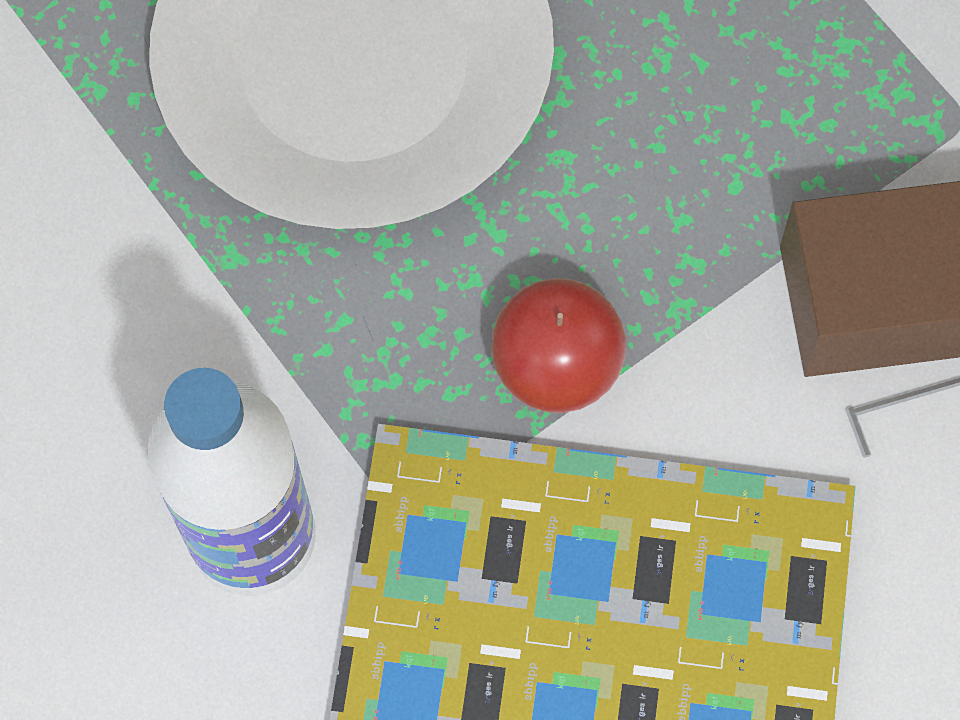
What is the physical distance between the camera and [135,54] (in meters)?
1.177

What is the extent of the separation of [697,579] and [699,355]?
11.5 centimetres

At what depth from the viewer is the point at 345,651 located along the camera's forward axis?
1058 mm

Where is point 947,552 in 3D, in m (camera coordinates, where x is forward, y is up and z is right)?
(1.084, -0.090, 0.217)

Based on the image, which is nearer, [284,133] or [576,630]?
[576,630]

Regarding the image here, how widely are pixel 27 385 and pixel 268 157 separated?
16.2 cm

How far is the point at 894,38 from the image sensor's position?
1.175 meters

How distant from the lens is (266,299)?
1.130 metres

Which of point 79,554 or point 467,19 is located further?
point 467,19

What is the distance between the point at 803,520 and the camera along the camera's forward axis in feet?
3.532

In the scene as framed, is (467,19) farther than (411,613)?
Yes

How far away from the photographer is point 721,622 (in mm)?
1061

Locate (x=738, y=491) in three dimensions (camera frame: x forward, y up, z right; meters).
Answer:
(1.082, -0.061, 0.120)

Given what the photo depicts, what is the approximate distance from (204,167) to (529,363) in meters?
0.196

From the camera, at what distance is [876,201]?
1084 millimetres

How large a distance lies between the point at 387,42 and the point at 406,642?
310 mm

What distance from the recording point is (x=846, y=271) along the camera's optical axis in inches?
42.19
